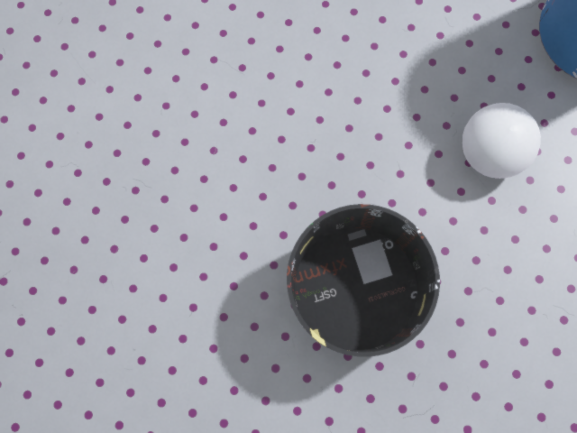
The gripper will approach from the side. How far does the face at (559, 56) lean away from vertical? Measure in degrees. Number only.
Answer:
0
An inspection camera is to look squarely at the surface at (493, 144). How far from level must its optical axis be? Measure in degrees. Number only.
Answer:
55
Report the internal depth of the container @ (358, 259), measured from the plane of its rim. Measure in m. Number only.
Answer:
0.047
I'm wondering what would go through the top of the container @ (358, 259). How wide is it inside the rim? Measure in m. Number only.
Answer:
0.067
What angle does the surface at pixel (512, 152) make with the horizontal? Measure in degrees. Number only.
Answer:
35
